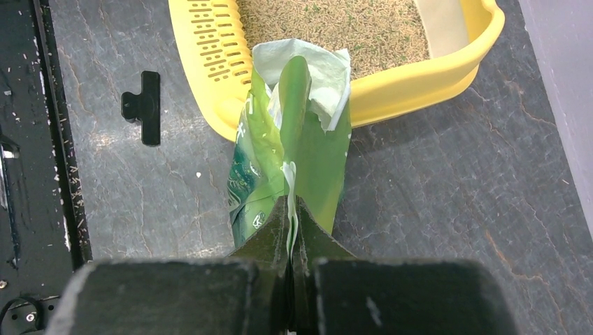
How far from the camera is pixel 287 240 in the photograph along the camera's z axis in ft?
0.30

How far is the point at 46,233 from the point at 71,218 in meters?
0.03

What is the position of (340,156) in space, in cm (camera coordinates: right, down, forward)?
(3.2, -0.8, 21.4)

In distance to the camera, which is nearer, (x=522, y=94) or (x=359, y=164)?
(x=359, y=164)

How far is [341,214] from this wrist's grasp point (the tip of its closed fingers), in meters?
0.28

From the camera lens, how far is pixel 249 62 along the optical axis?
0.35 metres

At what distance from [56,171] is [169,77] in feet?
0.63

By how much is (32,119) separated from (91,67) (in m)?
0.10

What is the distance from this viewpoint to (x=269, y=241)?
0.09m

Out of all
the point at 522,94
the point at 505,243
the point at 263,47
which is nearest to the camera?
the point at 263,47

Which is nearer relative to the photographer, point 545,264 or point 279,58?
point 279,58

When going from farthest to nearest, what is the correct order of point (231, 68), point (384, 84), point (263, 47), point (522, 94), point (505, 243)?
point (522, 94) → point (505, 243) → point (231, 68) → point (384, 84) → point (263, 47)

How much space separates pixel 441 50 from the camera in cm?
42.5

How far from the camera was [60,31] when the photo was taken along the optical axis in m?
0.41

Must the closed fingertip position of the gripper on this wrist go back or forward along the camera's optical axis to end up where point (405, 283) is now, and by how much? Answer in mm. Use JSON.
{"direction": "back", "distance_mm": 117}

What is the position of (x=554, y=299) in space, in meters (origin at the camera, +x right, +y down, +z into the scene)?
(0.384, 0.194, 0.441)

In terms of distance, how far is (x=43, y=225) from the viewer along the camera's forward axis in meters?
0.38

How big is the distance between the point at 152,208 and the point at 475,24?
451 mm

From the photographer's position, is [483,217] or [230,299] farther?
[483,217]

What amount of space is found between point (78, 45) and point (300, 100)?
0.41 meters

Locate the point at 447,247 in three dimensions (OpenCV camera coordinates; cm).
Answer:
(22.0, 11.5, 43.3)

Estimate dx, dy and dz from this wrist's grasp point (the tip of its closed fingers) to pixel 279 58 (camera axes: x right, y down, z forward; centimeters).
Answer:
(-1.0, -10.4, 8.5)

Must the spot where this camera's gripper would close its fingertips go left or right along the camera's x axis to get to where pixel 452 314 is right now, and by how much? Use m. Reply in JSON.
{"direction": "right", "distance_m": 0.018}

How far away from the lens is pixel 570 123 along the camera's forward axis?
1.528 feet

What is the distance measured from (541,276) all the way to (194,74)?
55.7 centimetres

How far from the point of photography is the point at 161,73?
0.42 metres

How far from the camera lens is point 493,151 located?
1.497ft
